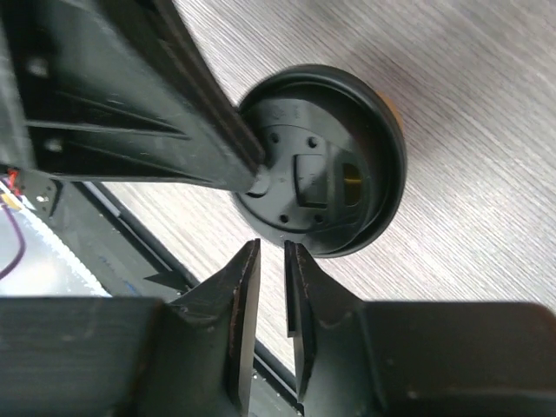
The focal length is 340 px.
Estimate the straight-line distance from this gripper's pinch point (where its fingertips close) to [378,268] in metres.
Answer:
0.14

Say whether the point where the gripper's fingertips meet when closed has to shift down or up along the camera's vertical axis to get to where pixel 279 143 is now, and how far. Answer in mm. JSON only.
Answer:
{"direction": "up", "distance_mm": 45}

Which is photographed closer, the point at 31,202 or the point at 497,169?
the point at 497,169

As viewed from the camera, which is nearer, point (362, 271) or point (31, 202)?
point (362, 271)

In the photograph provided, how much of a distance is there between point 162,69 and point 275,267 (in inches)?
9.14

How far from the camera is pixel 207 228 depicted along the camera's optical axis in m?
0.33

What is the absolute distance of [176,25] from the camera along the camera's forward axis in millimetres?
108

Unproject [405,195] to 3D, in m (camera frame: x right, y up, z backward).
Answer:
(0.086, 0.008, -0.232)

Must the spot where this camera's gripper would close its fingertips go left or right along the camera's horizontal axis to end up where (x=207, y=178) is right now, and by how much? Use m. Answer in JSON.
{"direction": "left", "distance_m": 0.026}

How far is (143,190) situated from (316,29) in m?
0.23

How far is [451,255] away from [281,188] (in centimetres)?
15.0

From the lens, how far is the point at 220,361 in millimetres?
56

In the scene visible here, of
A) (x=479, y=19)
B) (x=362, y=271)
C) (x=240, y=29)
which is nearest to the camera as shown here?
(x=479, y=19)

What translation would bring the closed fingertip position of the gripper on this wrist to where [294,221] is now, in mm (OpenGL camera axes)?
(10, 12, -5)

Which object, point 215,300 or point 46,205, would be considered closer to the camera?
point 215,300

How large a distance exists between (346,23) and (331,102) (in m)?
0.11

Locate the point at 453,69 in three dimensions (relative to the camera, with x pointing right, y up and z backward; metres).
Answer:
(0.099, 0.079, -0.192)

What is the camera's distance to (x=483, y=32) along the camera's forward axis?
0.591 ft

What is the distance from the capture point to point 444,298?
0.25 m

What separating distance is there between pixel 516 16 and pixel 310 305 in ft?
0.63

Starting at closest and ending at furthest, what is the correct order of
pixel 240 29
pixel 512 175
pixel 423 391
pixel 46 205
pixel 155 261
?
pixel 423 391
pixel 512 175
pixel 240 29
pixel 155 261
pixel 46 205

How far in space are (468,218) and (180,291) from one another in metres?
0.30

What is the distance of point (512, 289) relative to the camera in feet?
0.73

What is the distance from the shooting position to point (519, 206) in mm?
204

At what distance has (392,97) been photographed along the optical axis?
0.21 meters

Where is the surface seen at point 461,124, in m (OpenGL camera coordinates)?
(0.109, 0.050, -0.201)

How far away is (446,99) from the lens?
20.0cm
